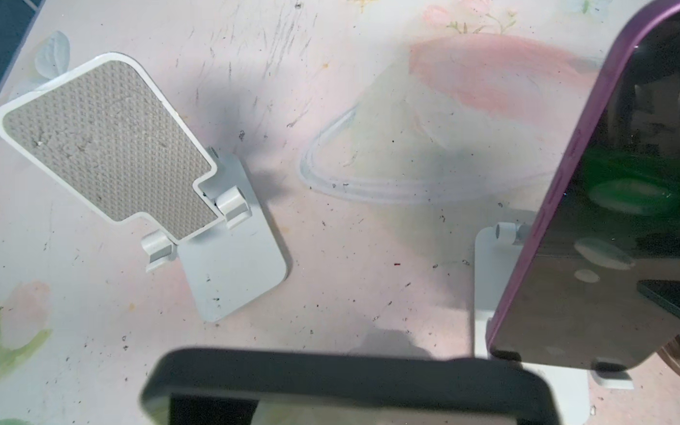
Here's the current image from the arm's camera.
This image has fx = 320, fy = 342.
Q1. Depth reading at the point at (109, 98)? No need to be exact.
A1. Along the camera's viewing axis, the point at (109, 98) is 16 centimetres out.

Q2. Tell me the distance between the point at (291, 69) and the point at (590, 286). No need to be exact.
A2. The point at (291, 69) and the point at (590, 286) sit about 27 centimetres from each other.

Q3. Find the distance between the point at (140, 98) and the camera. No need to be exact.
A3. The depth of the point at (140, 98) is 17 centimetres.

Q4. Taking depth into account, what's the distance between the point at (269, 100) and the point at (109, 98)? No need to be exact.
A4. As the crow flies, the point at (269, 100) to the point at (109, 98) is 14 centimetres.

